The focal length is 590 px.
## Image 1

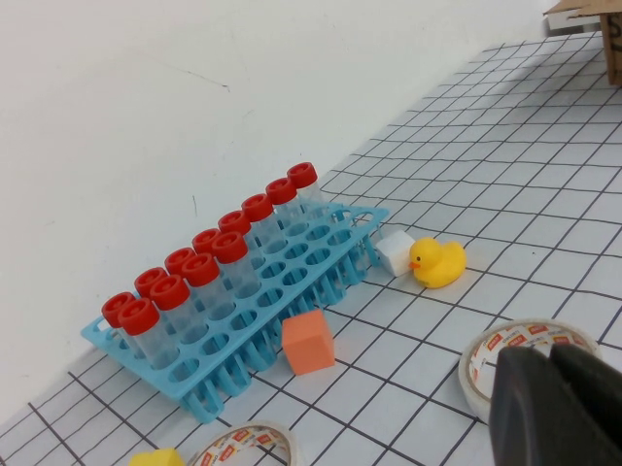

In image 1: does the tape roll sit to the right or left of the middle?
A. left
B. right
B. right
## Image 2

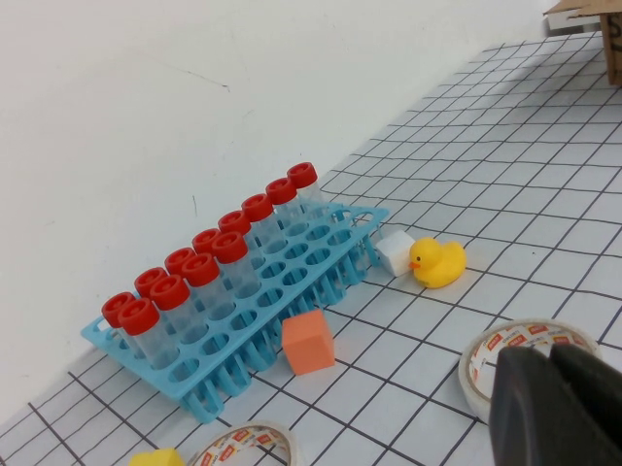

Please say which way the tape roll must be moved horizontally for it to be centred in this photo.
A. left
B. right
A. left
